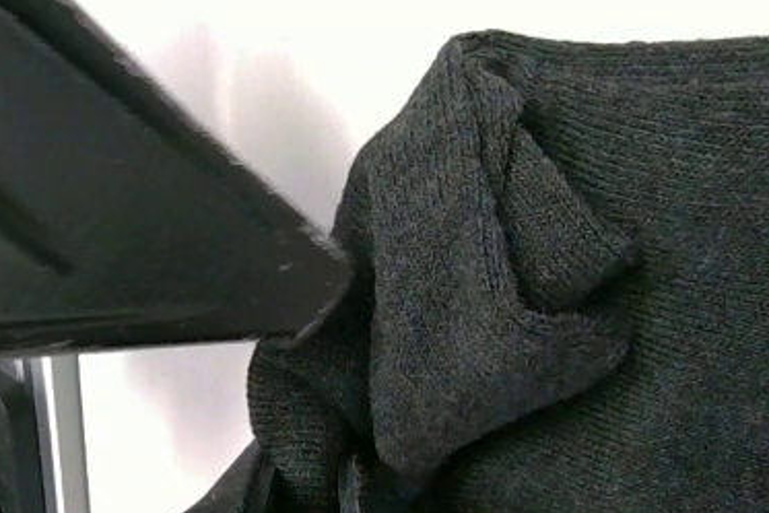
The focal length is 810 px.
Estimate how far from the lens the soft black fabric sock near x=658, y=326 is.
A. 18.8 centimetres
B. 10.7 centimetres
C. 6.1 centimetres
B.
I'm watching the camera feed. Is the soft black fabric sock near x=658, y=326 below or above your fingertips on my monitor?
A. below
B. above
B.
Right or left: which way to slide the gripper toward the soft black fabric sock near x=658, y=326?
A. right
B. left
A.
